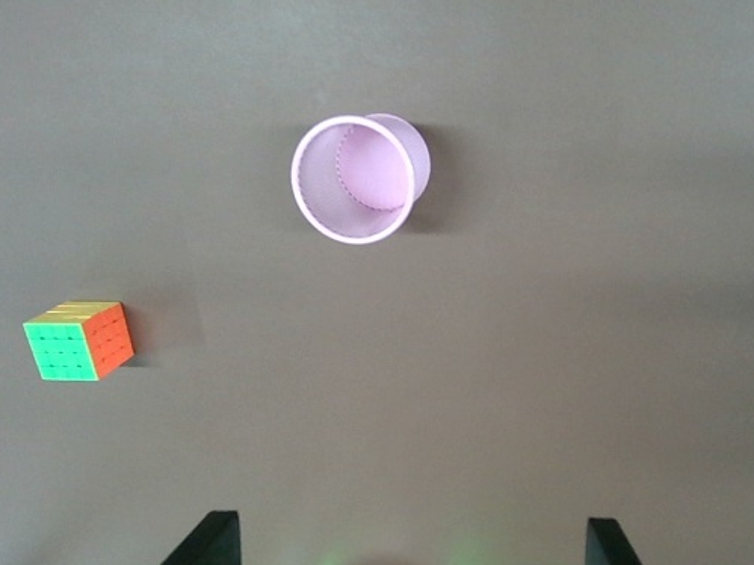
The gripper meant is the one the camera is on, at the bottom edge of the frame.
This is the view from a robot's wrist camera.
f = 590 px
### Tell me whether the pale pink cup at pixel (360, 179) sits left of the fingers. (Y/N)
Y.

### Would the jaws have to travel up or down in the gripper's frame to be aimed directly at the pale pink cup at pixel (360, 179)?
The gripper should go up.

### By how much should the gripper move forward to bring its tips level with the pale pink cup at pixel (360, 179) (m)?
The pale pink cup at pixel (360, 179): 0.355 meters.

